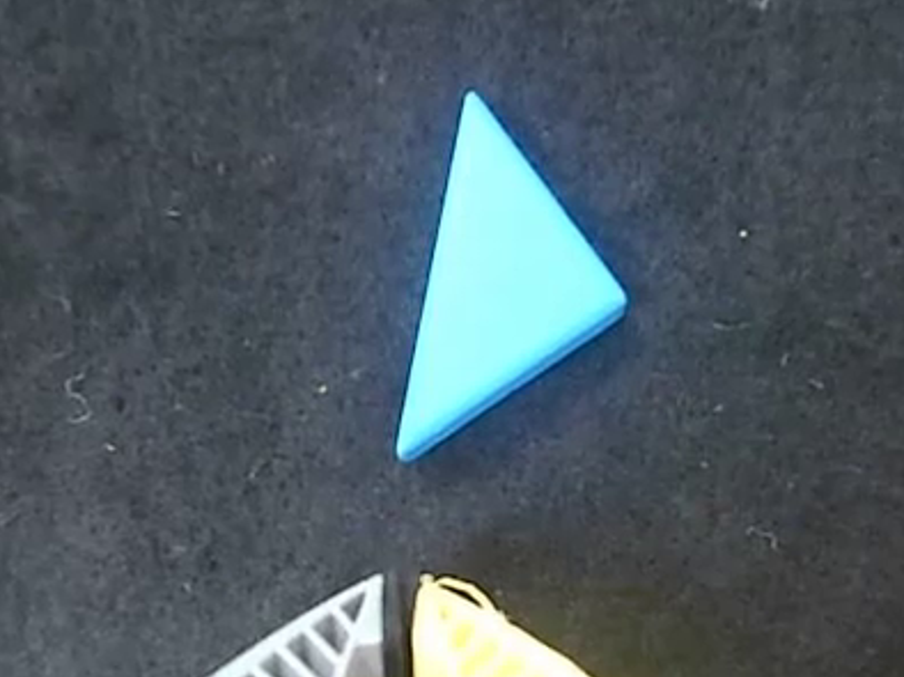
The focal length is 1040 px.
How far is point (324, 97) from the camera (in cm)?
13.9
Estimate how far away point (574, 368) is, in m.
0.13
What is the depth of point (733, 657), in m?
0.13
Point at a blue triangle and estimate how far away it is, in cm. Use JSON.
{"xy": [503, 292], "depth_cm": 12.6}
